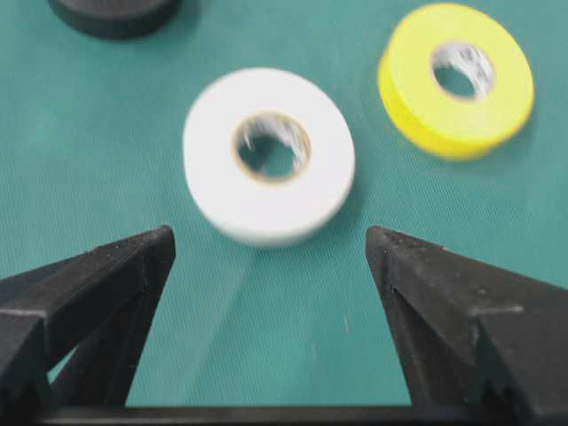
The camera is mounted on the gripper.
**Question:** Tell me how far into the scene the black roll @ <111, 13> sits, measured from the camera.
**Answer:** 26.8 centimetres

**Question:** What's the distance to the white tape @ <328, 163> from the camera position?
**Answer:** 26.0 centimetres

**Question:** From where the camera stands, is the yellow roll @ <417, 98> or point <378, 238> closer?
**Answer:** point <378, 238>

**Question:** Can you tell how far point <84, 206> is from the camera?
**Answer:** 25.6 centimetres

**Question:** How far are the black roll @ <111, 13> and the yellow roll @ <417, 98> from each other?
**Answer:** 15.0 centimetres

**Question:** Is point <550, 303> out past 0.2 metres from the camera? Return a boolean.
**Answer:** false

